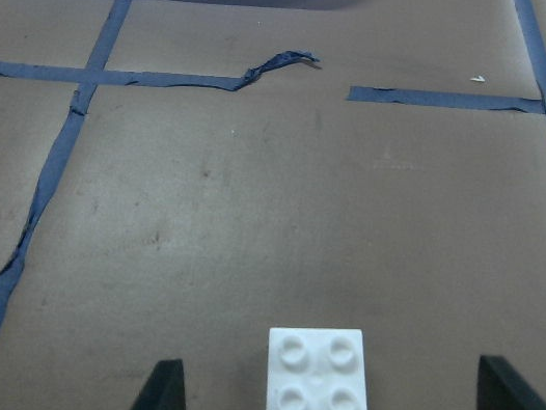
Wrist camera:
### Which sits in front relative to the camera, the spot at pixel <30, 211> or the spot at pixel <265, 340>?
The spot at pixel <265, 340>

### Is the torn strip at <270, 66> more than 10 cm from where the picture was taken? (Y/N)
Y

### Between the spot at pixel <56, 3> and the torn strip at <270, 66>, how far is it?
About 13.9 cm

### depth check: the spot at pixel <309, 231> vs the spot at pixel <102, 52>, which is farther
The spot at pixel <102, 52>

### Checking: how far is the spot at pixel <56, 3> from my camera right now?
About 28.8 cm

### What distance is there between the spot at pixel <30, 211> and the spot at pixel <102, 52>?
About 10.1 cm

